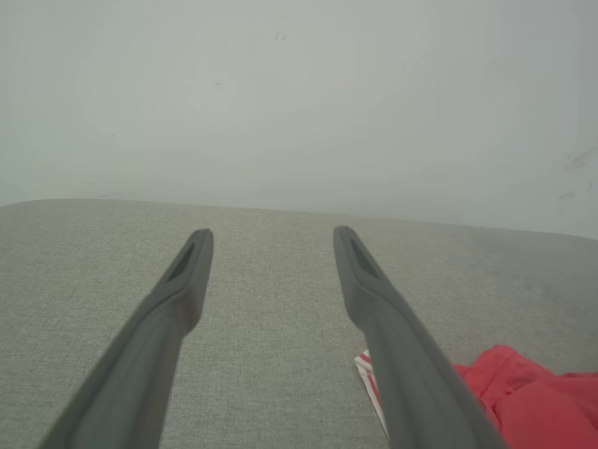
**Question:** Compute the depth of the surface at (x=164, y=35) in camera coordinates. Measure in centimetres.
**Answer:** around 51.3 cm

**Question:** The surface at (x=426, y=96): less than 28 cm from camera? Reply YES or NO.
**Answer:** NO

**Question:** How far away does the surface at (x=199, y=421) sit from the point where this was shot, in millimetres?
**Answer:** around 198 mm

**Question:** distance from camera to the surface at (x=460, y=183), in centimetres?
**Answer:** around 71.4 cm

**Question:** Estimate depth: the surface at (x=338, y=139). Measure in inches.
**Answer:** around 24.9 in

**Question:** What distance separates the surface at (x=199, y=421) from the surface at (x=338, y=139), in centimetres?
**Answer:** around 55.2 cm

